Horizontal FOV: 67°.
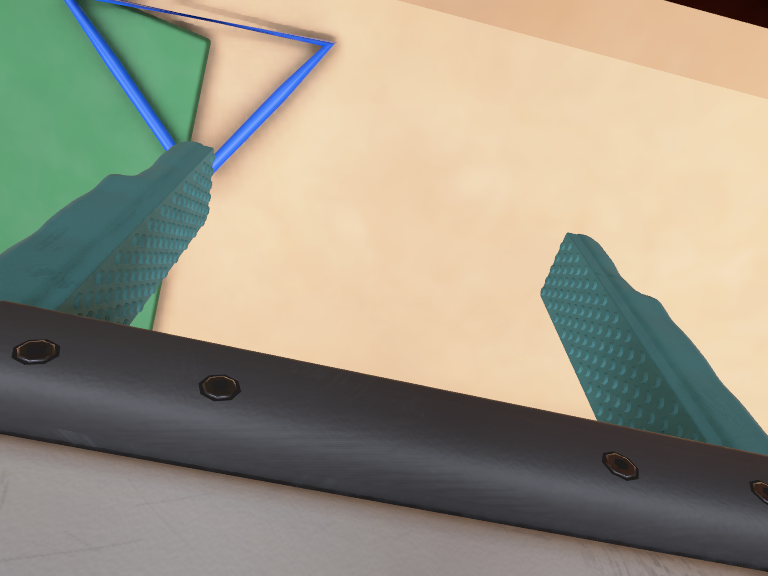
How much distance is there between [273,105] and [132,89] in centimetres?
10.1

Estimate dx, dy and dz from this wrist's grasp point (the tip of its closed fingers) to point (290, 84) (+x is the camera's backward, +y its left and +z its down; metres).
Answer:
(-0.229, 0.067, -0.125)

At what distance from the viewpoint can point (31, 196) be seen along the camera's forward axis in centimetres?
48.4

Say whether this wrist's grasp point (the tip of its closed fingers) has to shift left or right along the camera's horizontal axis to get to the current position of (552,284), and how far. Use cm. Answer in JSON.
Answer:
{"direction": "right", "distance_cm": 5.3}

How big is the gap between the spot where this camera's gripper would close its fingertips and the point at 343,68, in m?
0.27

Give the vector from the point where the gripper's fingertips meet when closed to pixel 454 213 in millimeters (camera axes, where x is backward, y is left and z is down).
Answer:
(-283, -56, -40)

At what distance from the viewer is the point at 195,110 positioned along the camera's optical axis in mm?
437

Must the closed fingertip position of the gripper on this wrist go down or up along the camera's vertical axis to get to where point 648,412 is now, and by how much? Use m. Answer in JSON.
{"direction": "down", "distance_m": 0.046}

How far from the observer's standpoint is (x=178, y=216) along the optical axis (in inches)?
5.84

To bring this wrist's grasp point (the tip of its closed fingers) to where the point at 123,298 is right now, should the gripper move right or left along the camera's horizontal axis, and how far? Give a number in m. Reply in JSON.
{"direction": "left", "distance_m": 0.055}

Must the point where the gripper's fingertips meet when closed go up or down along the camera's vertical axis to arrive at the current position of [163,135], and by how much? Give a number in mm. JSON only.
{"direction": "up", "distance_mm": 94}

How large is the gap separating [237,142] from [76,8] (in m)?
0.13

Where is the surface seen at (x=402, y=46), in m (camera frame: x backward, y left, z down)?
(-0.406, -0.013, -0.168)

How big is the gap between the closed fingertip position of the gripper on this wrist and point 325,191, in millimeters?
294

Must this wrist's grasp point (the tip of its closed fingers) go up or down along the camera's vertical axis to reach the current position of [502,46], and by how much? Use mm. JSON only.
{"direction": "up", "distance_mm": 146}

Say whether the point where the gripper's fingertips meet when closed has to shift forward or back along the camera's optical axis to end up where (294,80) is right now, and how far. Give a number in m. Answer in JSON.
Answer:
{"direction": "forward", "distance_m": 0.228}

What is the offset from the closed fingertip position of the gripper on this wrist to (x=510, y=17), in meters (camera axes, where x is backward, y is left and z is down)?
(-0.205, -0.083, -0.161)

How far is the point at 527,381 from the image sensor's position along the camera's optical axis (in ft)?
1.80

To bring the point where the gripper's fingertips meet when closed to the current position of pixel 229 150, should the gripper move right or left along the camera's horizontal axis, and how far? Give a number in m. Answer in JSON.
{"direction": "left", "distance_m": 0.117}
